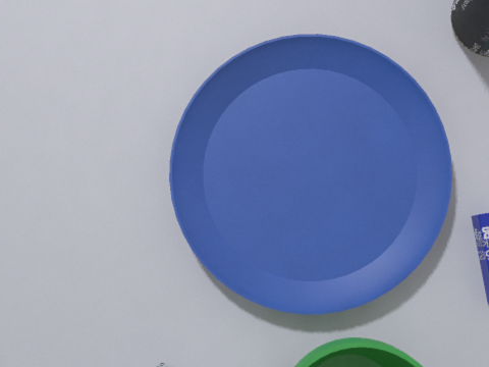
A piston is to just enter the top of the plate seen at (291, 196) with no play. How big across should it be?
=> 17 cm
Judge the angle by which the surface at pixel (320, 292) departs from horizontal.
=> 30°
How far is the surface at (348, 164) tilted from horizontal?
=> 0°
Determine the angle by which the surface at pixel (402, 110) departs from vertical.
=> 61°
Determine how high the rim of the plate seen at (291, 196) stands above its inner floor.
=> 1 cm
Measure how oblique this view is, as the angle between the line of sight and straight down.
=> 8°
